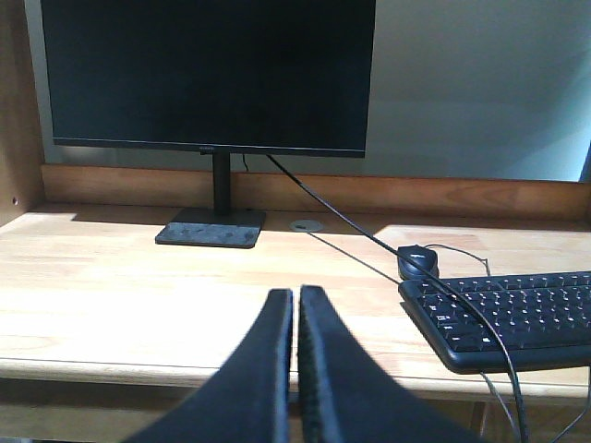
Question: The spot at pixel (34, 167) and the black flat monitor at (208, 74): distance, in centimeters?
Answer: 44.9cm

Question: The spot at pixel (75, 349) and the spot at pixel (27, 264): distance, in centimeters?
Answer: 25.9cm

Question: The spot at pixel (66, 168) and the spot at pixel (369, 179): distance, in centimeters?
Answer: 63.4cm

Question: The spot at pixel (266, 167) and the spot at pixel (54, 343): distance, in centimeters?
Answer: 54.4cm

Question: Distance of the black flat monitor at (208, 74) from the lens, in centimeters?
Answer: 74.9cm

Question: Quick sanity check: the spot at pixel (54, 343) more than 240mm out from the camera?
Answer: yes

